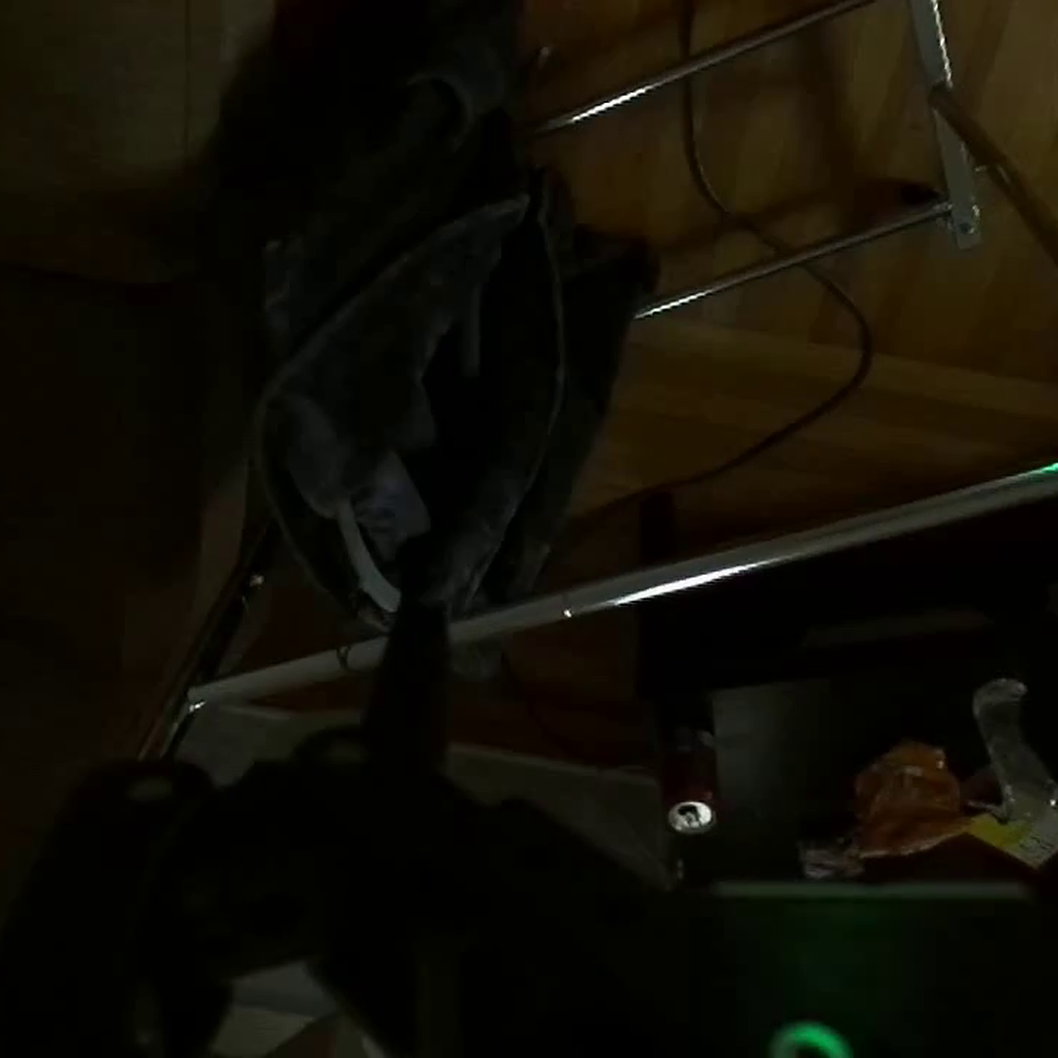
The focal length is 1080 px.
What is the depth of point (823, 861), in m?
1.381
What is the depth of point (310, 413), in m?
0.782
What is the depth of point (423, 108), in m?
1.024
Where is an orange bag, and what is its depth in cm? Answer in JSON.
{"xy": [905, 800], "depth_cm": 123.8}
